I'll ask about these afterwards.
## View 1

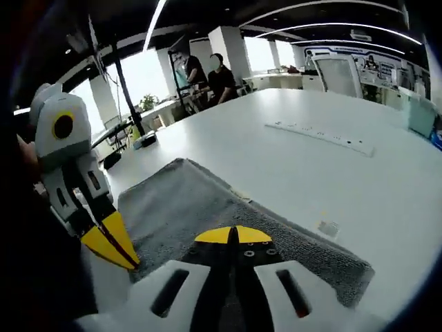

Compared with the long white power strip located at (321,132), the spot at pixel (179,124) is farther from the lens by 35.1cm.
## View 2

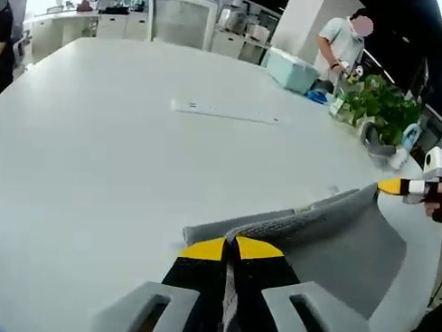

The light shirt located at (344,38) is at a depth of 104.3cm.
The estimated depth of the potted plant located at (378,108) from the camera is 50.5cm.
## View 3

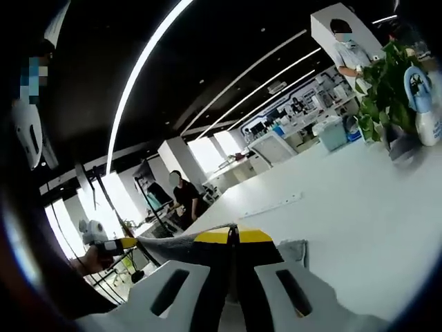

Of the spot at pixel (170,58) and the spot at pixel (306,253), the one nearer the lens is the spot at pixel (306,253).
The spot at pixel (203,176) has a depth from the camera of 478.1cm.
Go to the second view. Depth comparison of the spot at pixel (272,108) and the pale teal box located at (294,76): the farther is the pale teal box located at (294,76).
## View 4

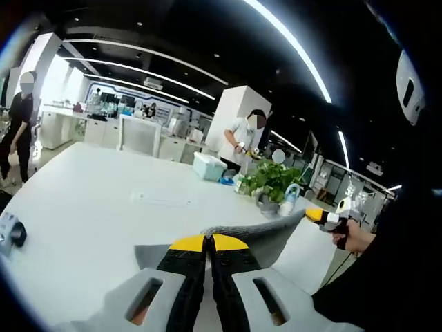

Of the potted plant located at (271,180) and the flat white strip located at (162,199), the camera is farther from the potted plant.
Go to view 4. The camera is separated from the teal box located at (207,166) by 93.9cm.
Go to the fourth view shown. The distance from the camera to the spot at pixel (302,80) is 205.6cm.
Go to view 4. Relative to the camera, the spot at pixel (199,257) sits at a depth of 7.4cm.
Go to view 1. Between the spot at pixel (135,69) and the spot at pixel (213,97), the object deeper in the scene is the spot at pixel (135,69).
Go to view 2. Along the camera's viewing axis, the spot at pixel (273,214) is 22.0cm out.
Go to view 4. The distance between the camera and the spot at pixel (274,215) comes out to 75.2cm.
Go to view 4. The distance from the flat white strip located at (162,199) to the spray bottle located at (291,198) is 69.9cm.
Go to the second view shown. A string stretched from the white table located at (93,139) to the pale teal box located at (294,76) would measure 72.5cm.
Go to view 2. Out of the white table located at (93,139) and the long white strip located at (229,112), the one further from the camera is the long white strip.
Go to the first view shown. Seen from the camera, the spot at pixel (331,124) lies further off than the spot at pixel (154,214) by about 12.3cm.
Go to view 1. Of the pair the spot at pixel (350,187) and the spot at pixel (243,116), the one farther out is the spot at pixel (243,116).
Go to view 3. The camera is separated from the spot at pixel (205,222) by 82.1cm.
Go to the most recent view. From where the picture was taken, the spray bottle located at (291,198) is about 76.6cm away.
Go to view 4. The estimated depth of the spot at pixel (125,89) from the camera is 447.2cm.
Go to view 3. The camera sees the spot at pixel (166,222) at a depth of 207.3cm.
